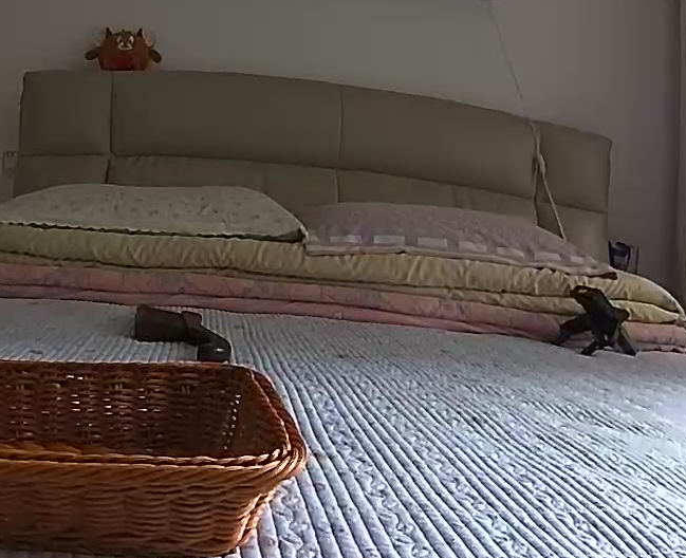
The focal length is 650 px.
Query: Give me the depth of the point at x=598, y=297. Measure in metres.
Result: 1.352 metres, roughly.
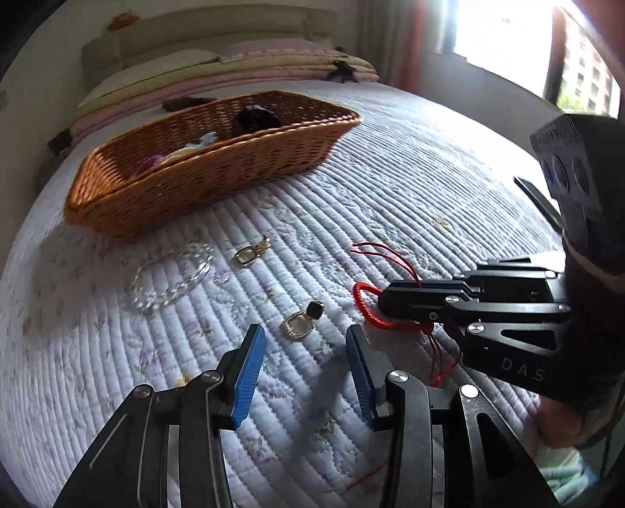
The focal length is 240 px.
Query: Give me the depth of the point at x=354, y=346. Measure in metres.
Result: 0.101 metres, roughly.
